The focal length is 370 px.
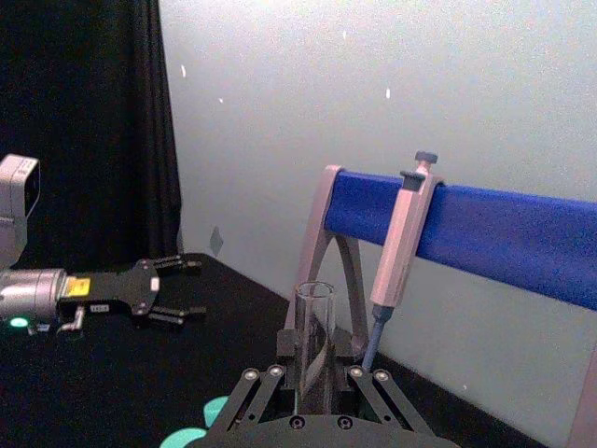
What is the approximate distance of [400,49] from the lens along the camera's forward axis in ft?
1.47

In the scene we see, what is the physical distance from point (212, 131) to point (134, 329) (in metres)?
0.46

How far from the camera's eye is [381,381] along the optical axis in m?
0.13

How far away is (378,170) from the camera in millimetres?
502

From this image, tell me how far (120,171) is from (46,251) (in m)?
0.26

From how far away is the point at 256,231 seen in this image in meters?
0.76

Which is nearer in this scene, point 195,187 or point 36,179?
point 36,179

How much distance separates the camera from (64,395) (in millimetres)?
433

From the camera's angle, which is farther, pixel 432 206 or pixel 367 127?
pixel 367 127

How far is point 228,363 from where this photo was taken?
19.76 inches

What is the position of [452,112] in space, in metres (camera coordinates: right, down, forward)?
(0.176, -0.126, 0.410)

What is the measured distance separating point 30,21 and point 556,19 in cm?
96.2

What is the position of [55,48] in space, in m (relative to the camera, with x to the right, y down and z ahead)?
(-0.544, -0.399, 0.823)

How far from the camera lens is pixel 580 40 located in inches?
12.41

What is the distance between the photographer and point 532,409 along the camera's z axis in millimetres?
389

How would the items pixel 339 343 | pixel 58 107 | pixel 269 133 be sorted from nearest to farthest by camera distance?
1. pixel 339 343
2. pixel 269 133
3. pixel 58 107

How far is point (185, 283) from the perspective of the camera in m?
0.77

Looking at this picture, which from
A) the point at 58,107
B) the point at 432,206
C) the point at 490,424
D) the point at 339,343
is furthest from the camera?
the point at 58,107

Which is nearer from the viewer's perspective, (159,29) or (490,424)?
(490,424)

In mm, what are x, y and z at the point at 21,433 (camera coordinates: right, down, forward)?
(-284, 217, 378)

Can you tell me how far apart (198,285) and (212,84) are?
0.44 metres

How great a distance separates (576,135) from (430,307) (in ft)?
0.81

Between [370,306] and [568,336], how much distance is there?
0.24m
